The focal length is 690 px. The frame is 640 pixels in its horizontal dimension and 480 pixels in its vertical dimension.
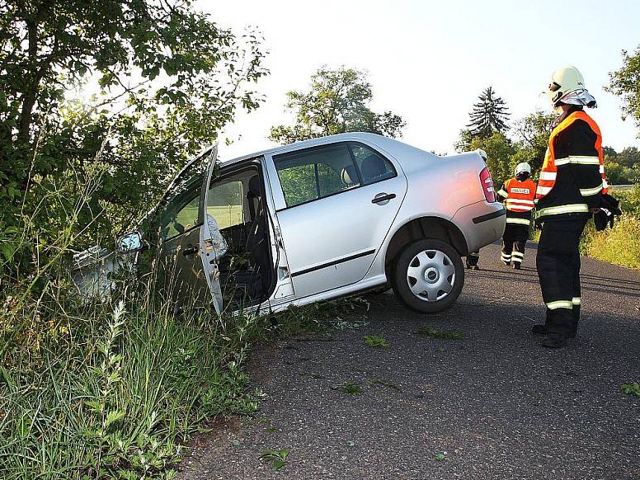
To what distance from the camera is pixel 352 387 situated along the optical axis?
4.98 meters

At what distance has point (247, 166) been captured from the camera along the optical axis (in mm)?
6885

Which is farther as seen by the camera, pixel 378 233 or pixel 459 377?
pixel 378 233

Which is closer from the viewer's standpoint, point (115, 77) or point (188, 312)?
point (188, 312)

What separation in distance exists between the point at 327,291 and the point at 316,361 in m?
1.14

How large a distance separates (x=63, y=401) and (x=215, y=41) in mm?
5118

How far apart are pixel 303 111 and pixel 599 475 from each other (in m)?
49.0

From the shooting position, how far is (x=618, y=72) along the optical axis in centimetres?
1621

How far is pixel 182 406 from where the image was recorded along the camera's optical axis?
4.18m

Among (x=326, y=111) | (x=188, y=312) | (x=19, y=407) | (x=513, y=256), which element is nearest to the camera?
(x=19, y=407)

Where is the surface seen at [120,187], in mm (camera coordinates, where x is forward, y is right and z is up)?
(5996, -1742, 458)

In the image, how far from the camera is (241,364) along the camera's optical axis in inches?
216

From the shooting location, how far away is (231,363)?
482 cm

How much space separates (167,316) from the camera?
191 inches

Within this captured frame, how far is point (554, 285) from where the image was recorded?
637cm

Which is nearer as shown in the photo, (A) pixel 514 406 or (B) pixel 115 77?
(A) pixel 514 406

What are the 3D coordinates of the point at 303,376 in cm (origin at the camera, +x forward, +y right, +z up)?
(528, -13, -105)

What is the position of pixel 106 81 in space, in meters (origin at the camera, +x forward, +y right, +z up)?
(6.65, -2.07, 1.54)

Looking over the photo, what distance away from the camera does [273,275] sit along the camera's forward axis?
654cm

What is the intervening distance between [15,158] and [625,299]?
7.77m

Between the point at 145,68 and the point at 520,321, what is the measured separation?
464 cm

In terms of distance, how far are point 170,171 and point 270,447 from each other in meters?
3.83

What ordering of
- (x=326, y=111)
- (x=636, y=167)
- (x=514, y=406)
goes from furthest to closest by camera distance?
(x=326, y=111)
(x=636, y=167)
(x=514, y=406)
